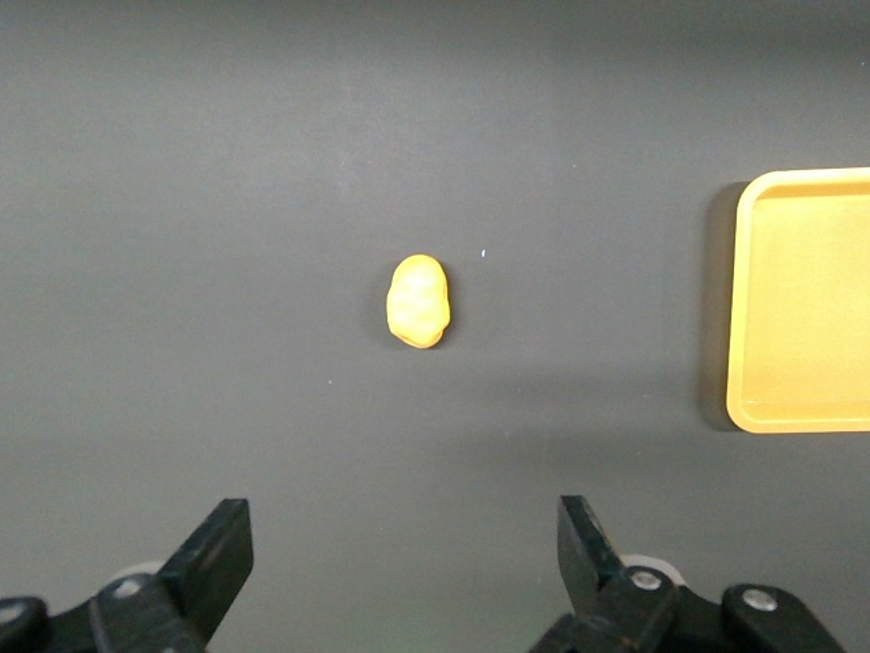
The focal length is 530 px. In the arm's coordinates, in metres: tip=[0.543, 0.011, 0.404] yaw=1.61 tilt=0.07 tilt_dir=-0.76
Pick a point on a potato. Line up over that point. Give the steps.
Potato: pixel (416, 299)
Going straight down, the gripper lands at: (450, 337)
Offset right in the picture ~ -0.030 m
Offset up in the picture ~ 0.044 m
Picture right, in the arm's axes = (cos(yaw), sin(yaw)) = (cos(1.61), sin(1.61)) = (-0.039, 0.999)
Picture up, in the arm's axes = (-sin(yaw), cos(yaw)) = (-0.999, -0.039)
Move = offset right * picture right + offset up * picture up = -0.030 * (-0.039, 0.999) + 0.044 * (-0.999, -0.039) = (-0.043, -0.032) m
New position = tip + move = (0.543, 0.011) + (-0.043, -0.032) = (0.500, -0.021) m
Distance to move = sqrt((-0.043)**2 + (-0.032)**2) = 0.054 m
Lined up already (within 0.02 m)? 0.054 >= 0.02, so no
